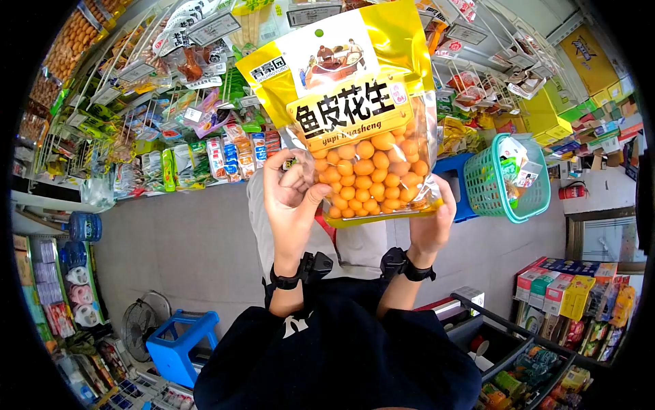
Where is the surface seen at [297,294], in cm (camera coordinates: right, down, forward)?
(-6.5, 17.0, 35.8)

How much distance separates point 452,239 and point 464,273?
305 mm

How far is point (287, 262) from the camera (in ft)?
0.86

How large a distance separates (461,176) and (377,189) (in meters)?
0.76

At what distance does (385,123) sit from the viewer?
16.9 centimetres

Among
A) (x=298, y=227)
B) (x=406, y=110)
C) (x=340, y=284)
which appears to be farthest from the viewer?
(x=340, y=284)

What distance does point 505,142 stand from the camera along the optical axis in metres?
0.55

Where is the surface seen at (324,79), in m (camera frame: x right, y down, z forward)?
(-0.007, -0.104, 0.158)

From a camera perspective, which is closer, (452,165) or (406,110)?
(406,110)

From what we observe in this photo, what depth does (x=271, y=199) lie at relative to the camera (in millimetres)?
228

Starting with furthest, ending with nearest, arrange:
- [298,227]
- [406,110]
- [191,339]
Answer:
[191,339]
[298,227]
[406,110]

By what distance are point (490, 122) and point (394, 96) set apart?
3.442 feet

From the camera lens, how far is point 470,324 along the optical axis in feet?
2.65

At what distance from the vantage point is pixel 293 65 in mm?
157

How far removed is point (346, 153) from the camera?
198mm

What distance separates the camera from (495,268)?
44.88 inches

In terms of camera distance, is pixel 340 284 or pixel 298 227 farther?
pixel 340 284

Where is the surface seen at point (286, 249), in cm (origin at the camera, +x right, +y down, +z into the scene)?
(-5.7, 5.8, 25.1)

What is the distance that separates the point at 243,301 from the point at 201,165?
2.641 ft

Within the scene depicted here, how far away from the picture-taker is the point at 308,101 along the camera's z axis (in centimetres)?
16.9

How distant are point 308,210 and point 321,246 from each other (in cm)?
37.5

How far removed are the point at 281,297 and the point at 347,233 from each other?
0.29 meters
